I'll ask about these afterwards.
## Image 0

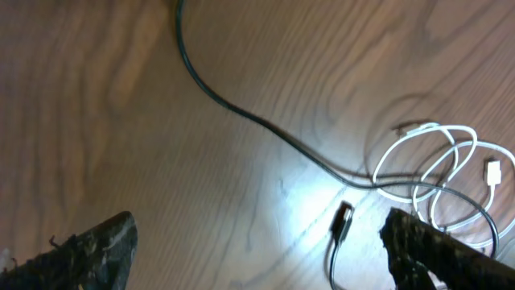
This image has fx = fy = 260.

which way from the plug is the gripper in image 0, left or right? left
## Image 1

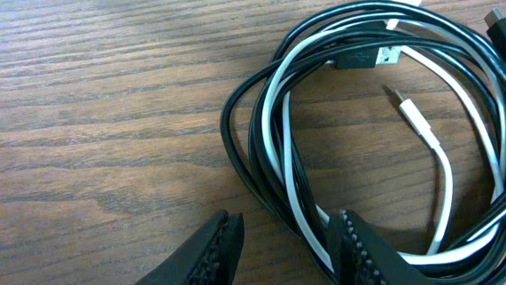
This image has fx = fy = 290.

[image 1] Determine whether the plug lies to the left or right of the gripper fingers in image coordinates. right
